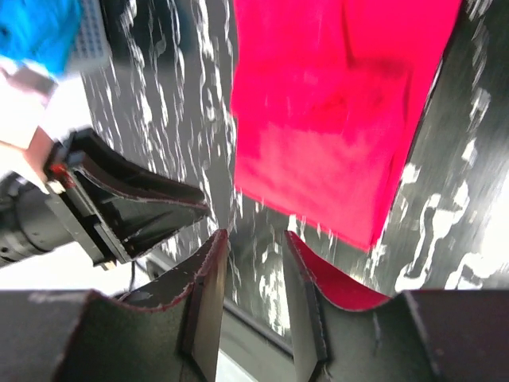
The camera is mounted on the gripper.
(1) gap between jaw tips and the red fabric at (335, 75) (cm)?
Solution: 17.3 centimetres
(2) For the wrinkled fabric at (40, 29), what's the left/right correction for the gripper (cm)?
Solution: 27.6 centimetres to the left
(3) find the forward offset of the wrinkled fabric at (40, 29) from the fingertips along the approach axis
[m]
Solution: 0.336 metres
